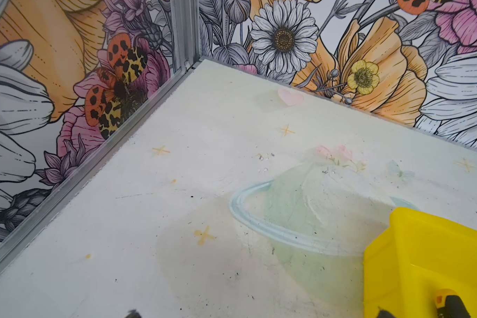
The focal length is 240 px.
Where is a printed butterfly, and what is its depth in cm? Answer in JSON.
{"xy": [128, 58], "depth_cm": 36.9}
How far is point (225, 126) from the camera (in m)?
0.375
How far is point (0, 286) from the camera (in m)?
0.207
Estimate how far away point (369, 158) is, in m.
0.387
